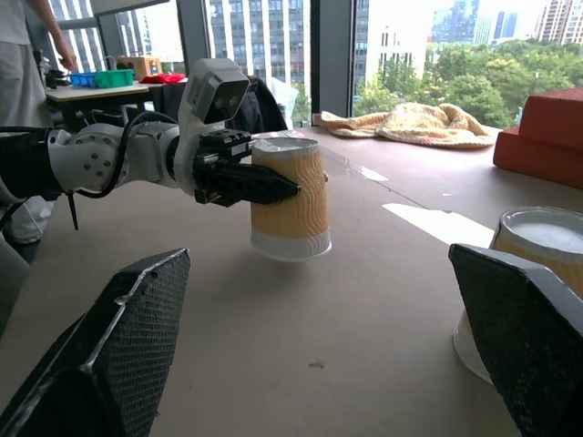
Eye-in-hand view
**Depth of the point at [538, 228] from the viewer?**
Somewhere near 7.6 in.

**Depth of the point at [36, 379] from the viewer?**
Somewhere near 2.2 in.

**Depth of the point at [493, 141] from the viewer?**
Somewhere near 22.4 in.

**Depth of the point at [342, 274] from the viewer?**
Somewhere near 11.6 in.

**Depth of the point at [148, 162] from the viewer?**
Somewhere near 13.1 in.

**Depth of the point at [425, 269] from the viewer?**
Somewhere near 11.6 in.

